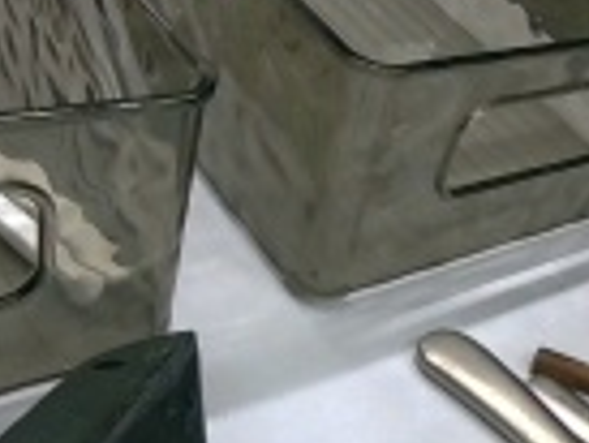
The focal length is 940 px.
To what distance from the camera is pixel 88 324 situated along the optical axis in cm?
21.8

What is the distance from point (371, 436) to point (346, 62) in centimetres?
9.0

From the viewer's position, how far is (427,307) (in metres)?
0.27

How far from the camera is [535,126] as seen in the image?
34.8cm

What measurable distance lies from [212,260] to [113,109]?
0.298 ft

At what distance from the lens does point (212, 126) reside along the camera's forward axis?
11.00 inches

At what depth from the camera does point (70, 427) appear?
0.08 m

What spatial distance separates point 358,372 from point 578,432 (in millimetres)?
61

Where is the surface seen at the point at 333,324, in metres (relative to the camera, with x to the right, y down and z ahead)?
(0.011, 0.028, 0.257)

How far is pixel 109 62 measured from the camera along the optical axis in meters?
0.24

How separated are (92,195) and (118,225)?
1.1 cm

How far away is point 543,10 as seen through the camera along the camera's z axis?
0.36 m

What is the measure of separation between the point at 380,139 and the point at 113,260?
0.220 feet

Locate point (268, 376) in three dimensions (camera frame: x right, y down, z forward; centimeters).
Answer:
(-0.6, 3.9, 23.9)

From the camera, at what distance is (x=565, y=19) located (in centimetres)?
34.8

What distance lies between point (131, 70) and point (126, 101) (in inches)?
1.71

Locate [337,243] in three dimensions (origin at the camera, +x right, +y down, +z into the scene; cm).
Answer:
(1.2, 0.6, 24.7)

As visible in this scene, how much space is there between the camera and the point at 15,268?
0.820 ft
